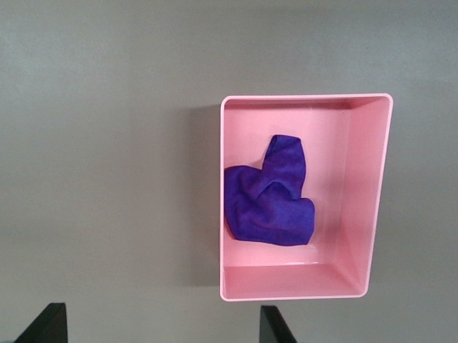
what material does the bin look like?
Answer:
Smooth plastic, by the look of it
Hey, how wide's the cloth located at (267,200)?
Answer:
roughly 13.3 cm
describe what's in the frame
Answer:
A crumpled purple-blue cloth lies in a pink rectangular bin on a plain grey surface, with dark gripper fingertips at the bottom edge.
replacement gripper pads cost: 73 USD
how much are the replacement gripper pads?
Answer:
The replacement gripper pads cost 73 USD.
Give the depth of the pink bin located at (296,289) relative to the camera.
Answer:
Roughly 55.1 cm.
